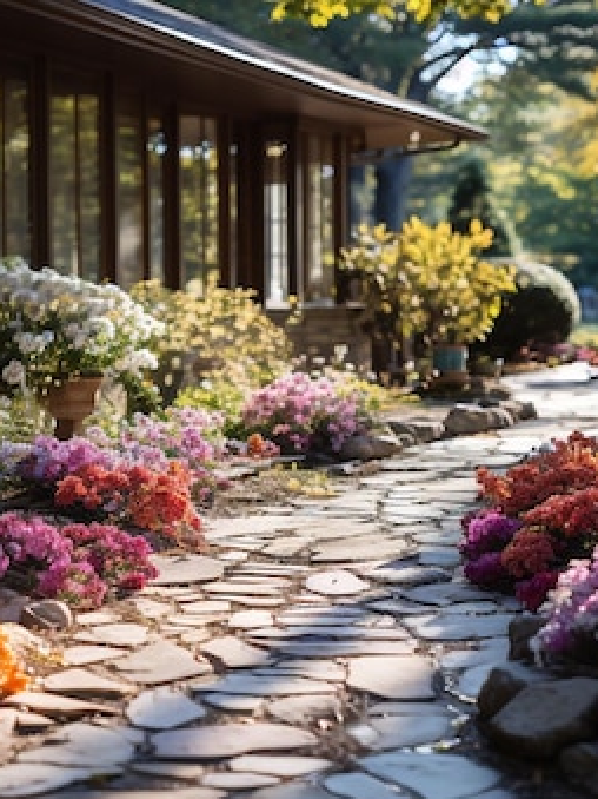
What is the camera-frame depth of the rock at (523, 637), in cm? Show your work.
Opposite edges: (530, 613), (513, 660)
Physical size parallel to the image plane ≈ 17.0 cm
Size in pixels = √((530 − 513)² + (660 − 613)²) = 50 px
Focal length ≈ 1560 px
Depth = focal length × physical size ÷ size in pixels = 1560 × 17.0 ÷ 50 = 530.4 cm
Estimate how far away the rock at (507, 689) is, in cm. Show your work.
Opposite edges: (478, 719), (542, 672)
Physical size parallel to the image plane ≈ 24.2 cm
Size in pixels = √((542 − 478)² + (719 − 672)²) = 79 px
Depth = focal length × physical size ÷ size in pixels = 1560 × 24.2 ÷ 79 = 477.9 cm
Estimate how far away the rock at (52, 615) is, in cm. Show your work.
Opposite edges: (21, 611), (75, 618)
Physical size parallel to the image plane ≈ 21.0 cm
Size in pixels = √((75 − 21)² + (618 − 611)²) = 54 px
Depth = focal length × physical size ÷ size in pixels = 1560 × 21.0 ÷ 54 = 606.7 cm
